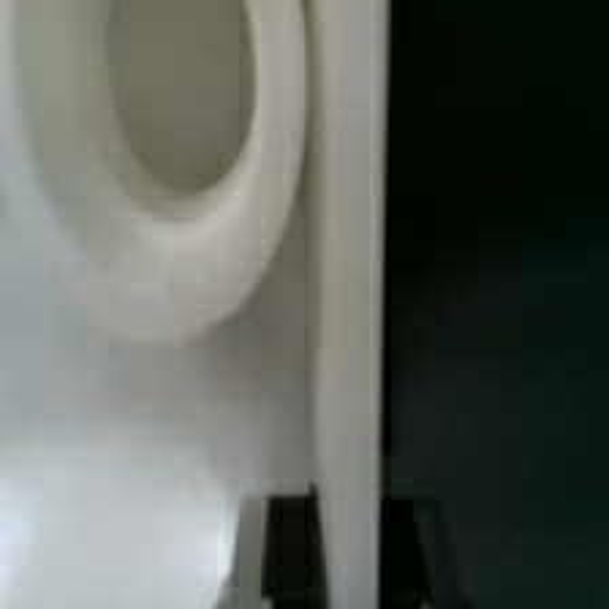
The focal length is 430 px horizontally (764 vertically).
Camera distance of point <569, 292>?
Somewhere near 9.1 centimeters.
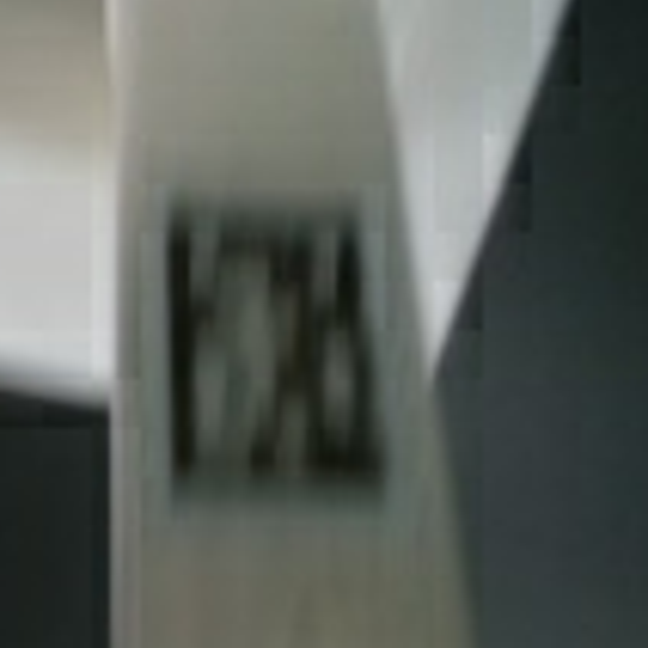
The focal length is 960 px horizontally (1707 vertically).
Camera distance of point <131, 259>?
Somewhere near 9.8 centimeters.
